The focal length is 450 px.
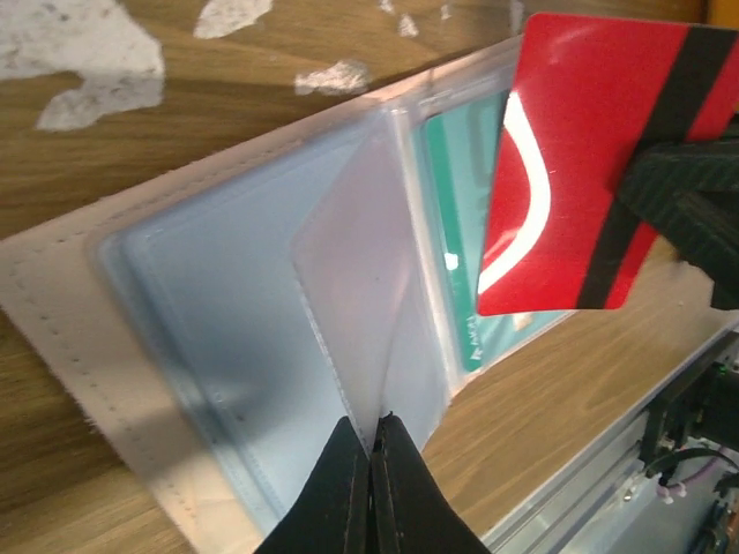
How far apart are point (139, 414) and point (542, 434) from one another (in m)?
0.190

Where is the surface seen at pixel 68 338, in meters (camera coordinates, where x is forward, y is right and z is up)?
(0.079, -0.053, -0.010)

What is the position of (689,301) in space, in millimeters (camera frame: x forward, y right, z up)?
(331, 238, -15)

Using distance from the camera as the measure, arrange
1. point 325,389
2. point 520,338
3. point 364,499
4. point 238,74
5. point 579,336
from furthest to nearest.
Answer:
1. point 579,336
2. point 520,338
3. point 325,389
4. point 238,74
5. point 364,499

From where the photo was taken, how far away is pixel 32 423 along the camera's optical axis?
0.079 metres

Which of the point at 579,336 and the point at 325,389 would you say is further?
the point at 579,336

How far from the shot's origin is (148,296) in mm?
85

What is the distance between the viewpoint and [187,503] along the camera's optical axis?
0.103 m

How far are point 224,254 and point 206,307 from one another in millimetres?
12

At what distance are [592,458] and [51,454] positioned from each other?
28.9 cm

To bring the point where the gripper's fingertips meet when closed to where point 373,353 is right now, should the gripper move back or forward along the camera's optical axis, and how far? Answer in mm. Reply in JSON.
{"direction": "forward", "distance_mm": 30}

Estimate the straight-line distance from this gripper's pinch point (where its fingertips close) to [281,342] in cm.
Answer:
3.1

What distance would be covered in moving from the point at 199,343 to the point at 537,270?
10.5 centimetres

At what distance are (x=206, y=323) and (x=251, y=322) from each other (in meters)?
0.010

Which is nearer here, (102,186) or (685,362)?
(102,186)

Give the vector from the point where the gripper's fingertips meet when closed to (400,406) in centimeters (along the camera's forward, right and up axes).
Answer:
(4.3, 0.9, -0.4)

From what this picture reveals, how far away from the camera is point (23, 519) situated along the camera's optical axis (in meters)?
0.083

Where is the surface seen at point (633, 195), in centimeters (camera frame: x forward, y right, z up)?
(12.3, 7.3, 2.4)

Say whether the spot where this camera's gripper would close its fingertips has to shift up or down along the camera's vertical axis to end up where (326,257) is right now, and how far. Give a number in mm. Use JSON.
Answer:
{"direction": "up", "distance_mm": 40}

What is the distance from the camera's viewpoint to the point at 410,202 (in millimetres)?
122

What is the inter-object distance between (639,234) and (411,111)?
0.080 meters

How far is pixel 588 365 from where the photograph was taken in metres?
0.235

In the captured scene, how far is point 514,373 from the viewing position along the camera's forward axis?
0.186 metres

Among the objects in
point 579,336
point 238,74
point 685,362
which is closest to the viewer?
point 238,74

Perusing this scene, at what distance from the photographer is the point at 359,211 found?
0.364 feet

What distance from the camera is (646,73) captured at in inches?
4.30

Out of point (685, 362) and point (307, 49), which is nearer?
point (307, 49)
